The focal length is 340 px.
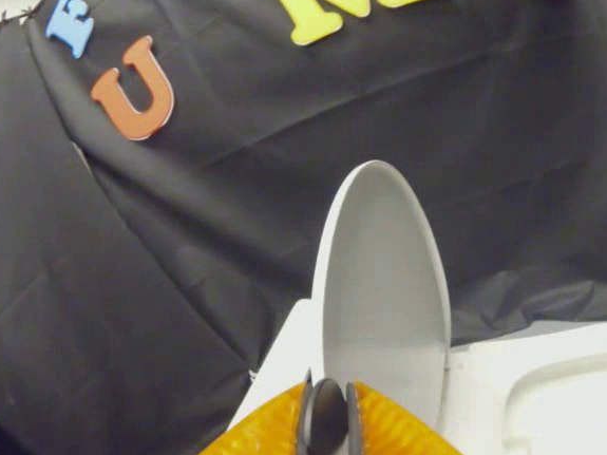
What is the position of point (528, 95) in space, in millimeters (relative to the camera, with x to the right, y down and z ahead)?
(552, -400, 657)

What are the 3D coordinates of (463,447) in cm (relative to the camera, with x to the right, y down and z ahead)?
(21.4, 34.4, 33.1)

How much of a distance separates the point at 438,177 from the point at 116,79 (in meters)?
1.142

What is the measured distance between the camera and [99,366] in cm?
99.9

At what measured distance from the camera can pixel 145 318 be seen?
1.127 m

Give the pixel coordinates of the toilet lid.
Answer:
(382, 288)

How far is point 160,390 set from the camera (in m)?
1.076

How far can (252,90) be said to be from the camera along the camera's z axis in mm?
874

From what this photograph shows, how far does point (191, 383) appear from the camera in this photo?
1.131m

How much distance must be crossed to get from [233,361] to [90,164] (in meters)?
1.075

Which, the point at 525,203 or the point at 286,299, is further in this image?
the point at 286,299

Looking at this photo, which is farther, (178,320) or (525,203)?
(178,320)

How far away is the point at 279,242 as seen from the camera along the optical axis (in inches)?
43.48

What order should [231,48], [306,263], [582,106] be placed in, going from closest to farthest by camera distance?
[582,106] → [231,48] → [306,263]

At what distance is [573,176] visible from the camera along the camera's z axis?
0.711 metres

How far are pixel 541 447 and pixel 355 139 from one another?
0.868m

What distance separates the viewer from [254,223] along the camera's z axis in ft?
3.612

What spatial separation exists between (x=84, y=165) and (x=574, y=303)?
189.0 cm
